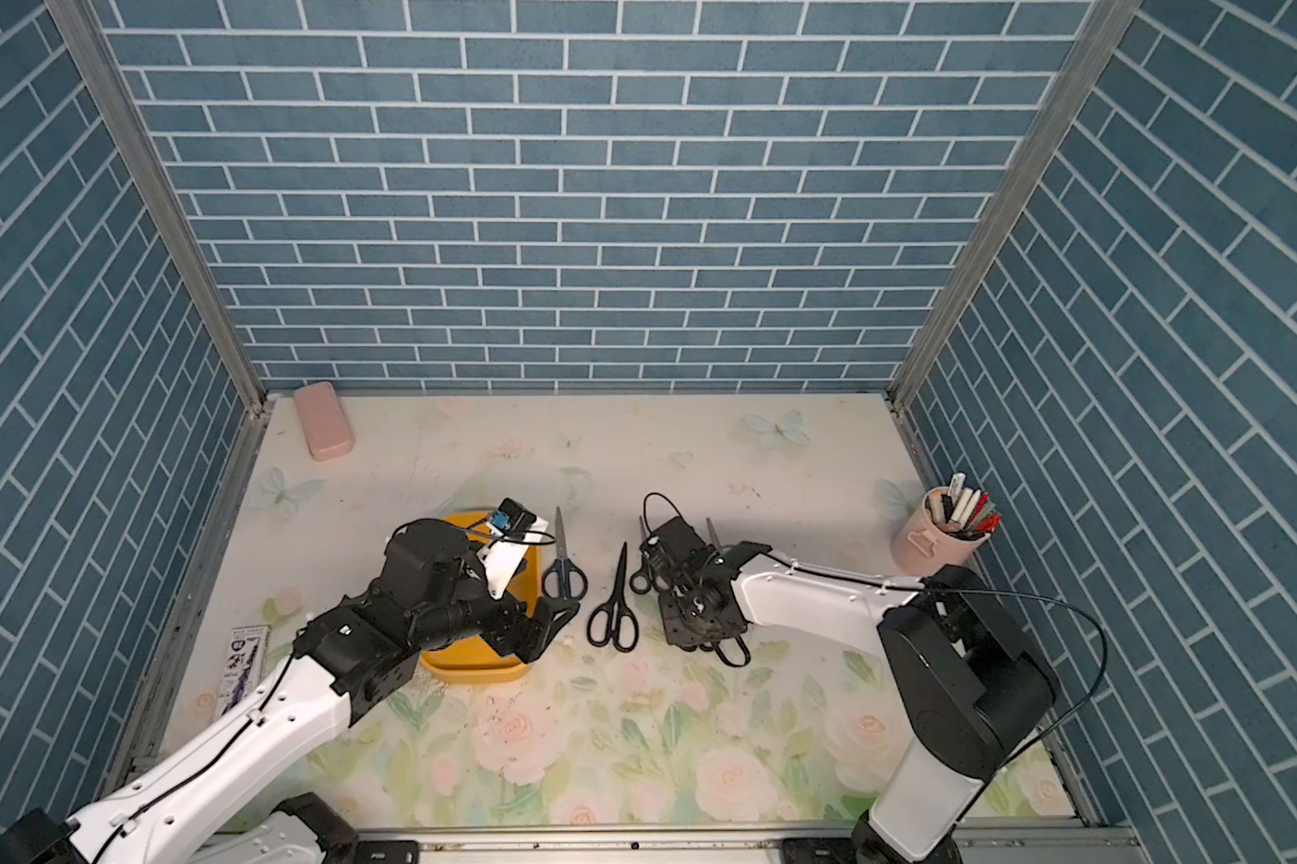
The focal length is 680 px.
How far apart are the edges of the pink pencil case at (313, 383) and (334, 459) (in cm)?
17.1
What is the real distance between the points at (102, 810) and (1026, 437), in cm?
111.3
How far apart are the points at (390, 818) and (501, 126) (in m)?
0.88
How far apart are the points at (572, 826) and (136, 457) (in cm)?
74.1
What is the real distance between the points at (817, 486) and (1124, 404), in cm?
41.7
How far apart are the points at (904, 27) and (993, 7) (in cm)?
10.0
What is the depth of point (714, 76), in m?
0.85
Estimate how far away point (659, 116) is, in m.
0.89
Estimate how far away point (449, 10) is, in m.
0.79
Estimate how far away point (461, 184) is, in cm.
95.9
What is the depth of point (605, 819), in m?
0.80
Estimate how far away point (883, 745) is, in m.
0.85
